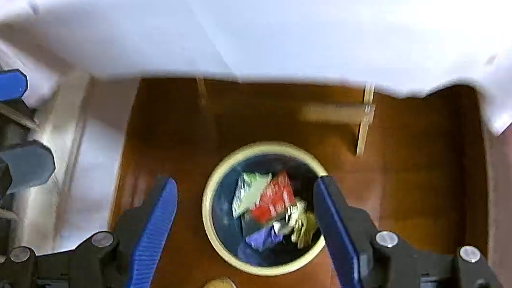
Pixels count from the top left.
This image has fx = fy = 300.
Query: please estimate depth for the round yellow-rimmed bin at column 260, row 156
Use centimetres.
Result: 57 centimetres
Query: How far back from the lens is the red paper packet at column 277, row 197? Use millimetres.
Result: 603 millimetres
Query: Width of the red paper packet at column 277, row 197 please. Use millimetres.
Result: 63 millimetres
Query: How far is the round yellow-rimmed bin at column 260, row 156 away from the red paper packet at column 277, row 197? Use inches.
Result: 4 inches
